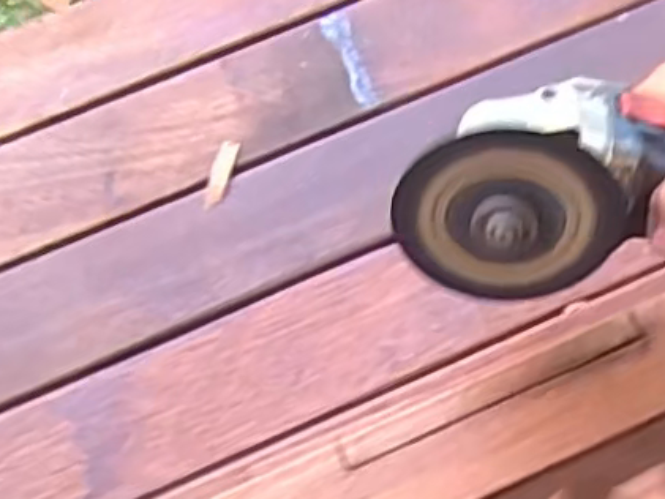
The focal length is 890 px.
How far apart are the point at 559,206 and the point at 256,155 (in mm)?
300

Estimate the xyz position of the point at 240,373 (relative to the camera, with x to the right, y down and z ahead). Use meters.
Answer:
(-0.060, 0.082, 0.586)

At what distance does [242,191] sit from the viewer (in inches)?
24.78

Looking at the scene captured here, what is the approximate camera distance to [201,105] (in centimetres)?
65.3

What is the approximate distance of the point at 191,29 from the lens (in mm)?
677

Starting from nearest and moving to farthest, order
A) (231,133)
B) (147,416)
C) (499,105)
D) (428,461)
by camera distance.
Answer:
(499,105) < (428,461) < (147,416) < (231,133)

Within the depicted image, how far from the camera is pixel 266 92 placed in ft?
2.15

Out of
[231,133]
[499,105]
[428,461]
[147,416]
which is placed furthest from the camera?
[231,133]

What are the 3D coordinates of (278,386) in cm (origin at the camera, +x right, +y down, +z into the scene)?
(-3.5, 8.9, 58.1)

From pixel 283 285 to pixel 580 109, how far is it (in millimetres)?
262

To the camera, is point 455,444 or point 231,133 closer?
point 455,444

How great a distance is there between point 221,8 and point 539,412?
38.2cm

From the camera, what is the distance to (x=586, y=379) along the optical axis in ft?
1.77

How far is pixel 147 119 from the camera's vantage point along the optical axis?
65.4 centimetres

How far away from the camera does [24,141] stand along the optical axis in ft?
2.15

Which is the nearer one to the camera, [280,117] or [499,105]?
[499,105]

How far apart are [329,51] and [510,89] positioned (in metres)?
0.14

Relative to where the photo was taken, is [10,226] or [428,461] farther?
[10,226]

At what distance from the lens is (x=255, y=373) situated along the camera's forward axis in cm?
58.5

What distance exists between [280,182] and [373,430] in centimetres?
19.1

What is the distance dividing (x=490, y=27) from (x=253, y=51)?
0.18 metres

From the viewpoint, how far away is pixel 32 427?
586 mm

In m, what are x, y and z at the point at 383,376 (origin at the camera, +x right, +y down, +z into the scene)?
(0.033, 0.083, 0.577)
